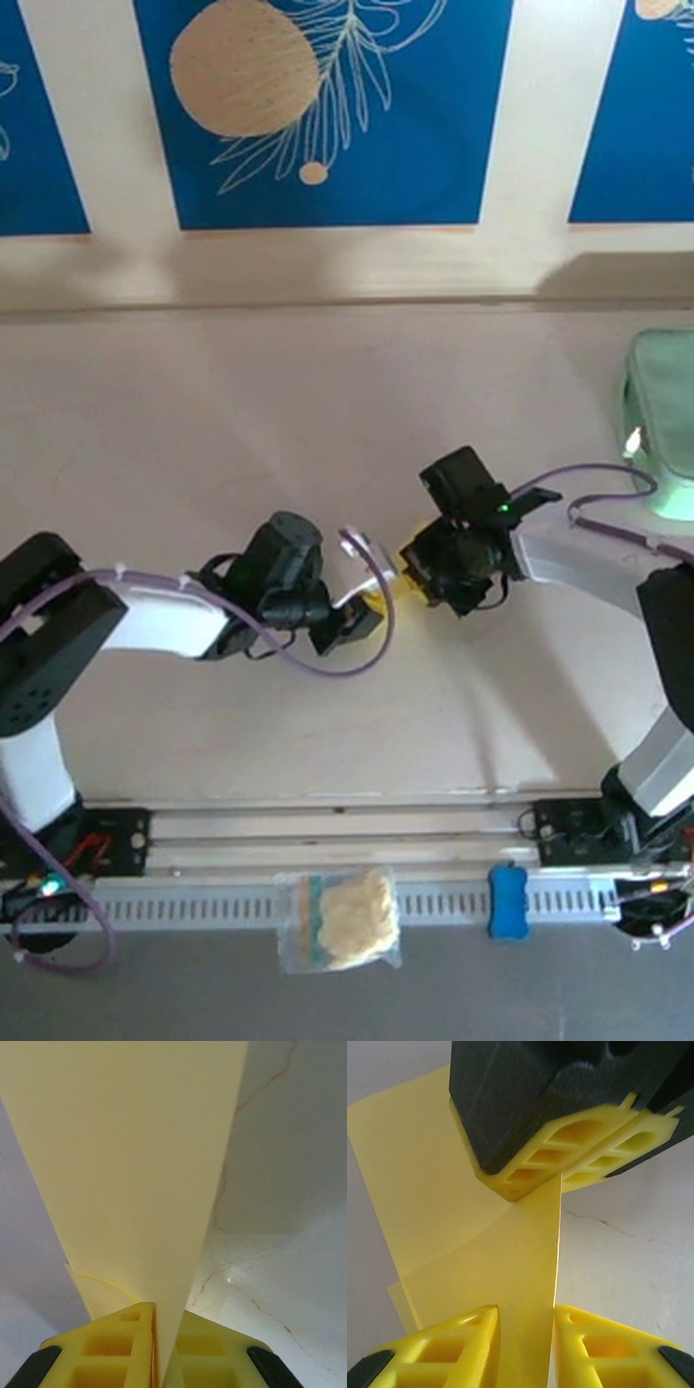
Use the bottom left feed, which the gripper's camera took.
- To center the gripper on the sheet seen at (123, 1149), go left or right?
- Left.
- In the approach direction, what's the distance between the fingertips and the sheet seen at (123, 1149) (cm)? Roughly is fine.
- 2 cm.
